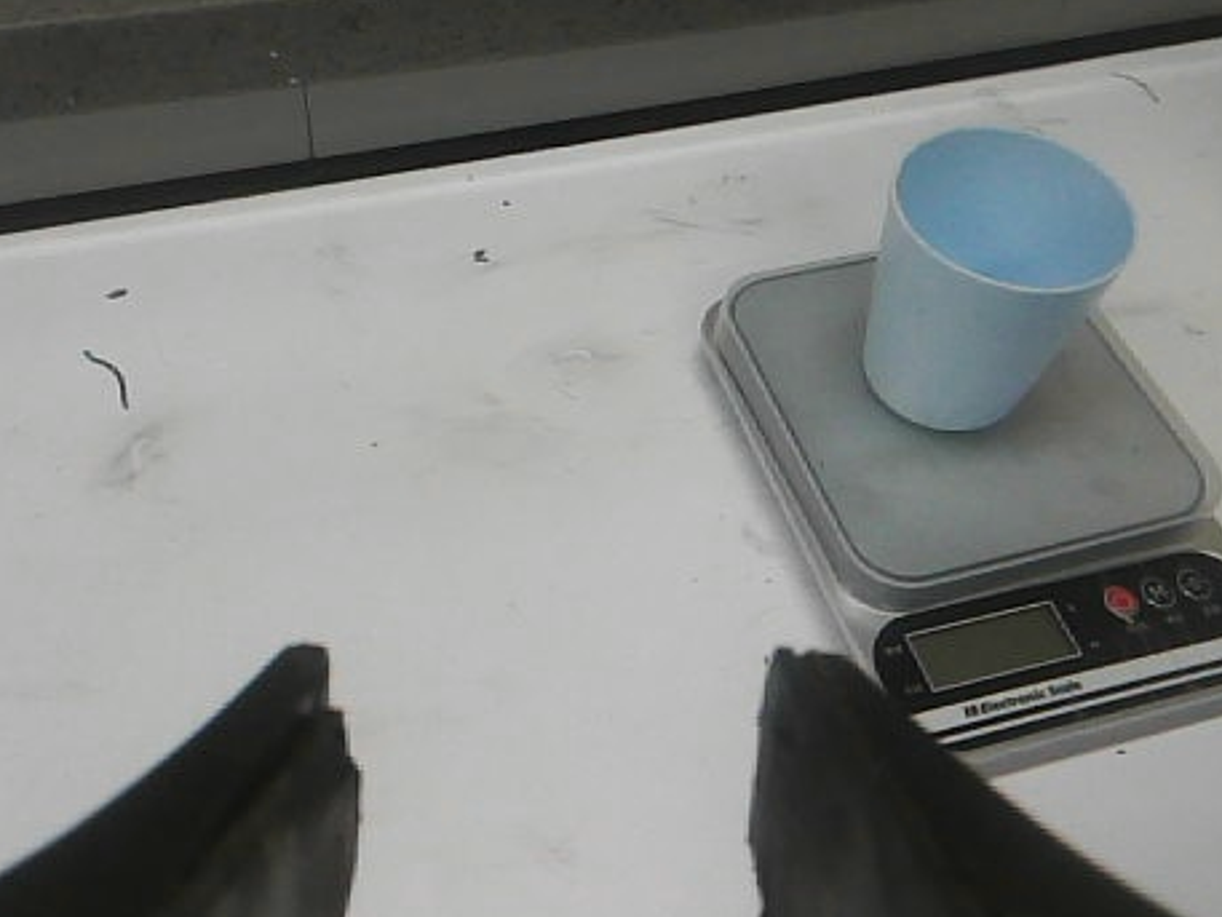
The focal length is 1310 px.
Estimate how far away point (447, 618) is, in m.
0.443
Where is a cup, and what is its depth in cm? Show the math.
Position in the image: (1006, 239)
Edges: (878, 392), (1064, 147)
Size in pixels = sqrt((1064 - 878)**2 + (392 - 147)**2) = 308 px
True size ~ 9.8 cm
Distance = focal length * true size / size in pixels = 1310 * 9.8 / 308 = 41.7 cm
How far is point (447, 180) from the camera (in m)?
0.578
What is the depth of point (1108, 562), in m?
0.447
